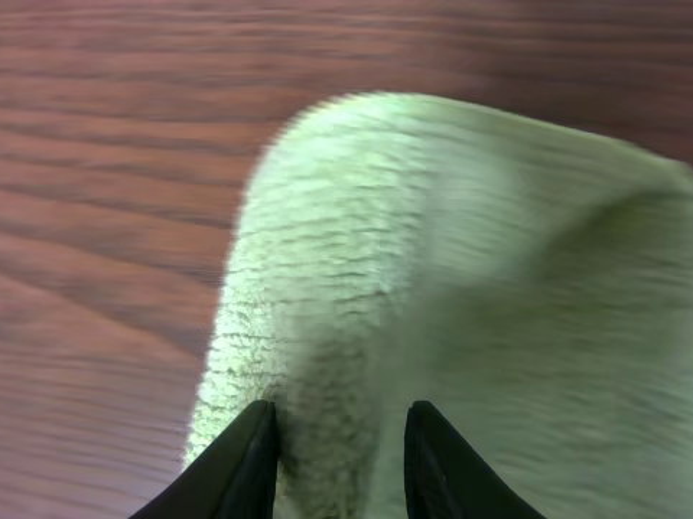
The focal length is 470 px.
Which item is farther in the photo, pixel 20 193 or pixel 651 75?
pixel 20 193

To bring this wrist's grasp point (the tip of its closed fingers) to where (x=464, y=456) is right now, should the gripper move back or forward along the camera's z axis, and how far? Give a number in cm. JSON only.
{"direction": "back", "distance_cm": 2.6}

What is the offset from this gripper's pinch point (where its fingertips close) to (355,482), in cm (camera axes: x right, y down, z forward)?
(0.5, 1.6, 0.9)

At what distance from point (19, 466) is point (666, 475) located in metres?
0.163

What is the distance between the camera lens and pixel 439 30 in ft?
0.433

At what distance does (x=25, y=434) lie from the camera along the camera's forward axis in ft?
0.419

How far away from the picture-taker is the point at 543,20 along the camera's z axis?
128 millimetres

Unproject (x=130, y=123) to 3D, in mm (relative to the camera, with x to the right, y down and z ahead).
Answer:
(-66, -42, 142)

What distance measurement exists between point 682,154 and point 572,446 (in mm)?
75

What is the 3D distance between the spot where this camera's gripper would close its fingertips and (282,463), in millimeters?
16

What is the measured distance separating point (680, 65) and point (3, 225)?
0.645 ft

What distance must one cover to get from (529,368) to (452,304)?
0.075 feet

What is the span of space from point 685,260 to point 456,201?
2.15 inches

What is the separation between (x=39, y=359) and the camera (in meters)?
0.132

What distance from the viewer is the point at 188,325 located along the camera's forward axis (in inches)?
4.98

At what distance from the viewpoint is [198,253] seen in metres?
0.130

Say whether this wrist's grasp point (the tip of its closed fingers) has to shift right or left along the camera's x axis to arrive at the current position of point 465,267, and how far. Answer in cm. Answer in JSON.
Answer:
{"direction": "right", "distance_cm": 3.2}

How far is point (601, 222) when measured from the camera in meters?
0.114

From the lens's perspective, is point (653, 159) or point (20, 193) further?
point (20, 193)

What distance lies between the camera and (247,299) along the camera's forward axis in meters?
0.112

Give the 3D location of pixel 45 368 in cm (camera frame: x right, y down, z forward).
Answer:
(-8.6, 3.1, 13.1)

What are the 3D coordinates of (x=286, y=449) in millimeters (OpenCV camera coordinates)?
(-13, 41, 101)

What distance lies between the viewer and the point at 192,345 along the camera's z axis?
0.125 meters

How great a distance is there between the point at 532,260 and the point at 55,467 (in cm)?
13.7
